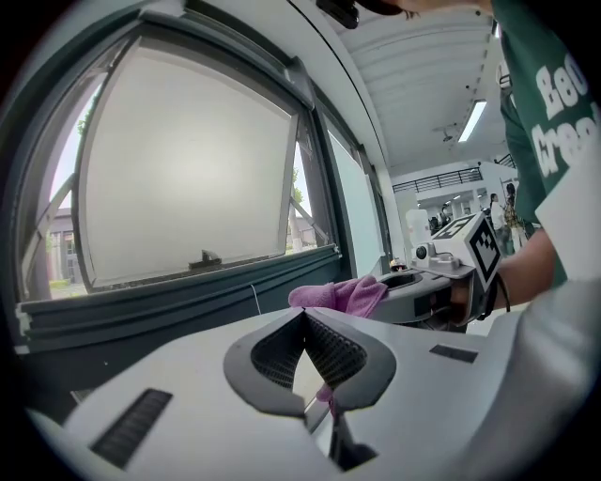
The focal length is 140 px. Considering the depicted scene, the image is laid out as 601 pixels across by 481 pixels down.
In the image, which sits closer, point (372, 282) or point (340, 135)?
point (372, 282)

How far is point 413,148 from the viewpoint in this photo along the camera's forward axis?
2403 mm

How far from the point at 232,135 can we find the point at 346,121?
1.777m

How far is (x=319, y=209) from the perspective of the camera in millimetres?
575

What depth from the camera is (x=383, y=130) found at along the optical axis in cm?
192.1

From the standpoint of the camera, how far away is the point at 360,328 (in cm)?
7.1

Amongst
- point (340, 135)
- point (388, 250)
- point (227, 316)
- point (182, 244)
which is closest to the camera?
point (227, 316)

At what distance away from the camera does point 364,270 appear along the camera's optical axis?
4.094ft

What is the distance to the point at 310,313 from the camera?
9.5 centimetres

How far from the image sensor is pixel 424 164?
2.826m

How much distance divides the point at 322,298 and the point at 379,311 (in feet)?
0.192

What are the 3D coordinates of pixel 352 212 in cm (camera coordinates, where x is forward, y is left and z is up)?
(110.9, -41.5, 21.3)

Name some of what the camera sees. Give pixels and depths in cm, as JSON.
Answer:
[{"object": "cloth", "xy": [337, 293], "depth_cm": 14.8}]

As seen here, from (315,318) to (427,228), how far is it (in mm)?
1902

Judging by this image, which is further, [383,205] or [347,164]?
[383,205]

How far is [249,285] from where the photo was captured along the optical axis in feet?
0.781

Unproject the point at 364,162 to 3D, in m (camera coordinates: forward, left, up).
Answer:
(1.985, -1.001, 1.220)

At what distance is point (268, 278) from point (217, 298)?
0.102m
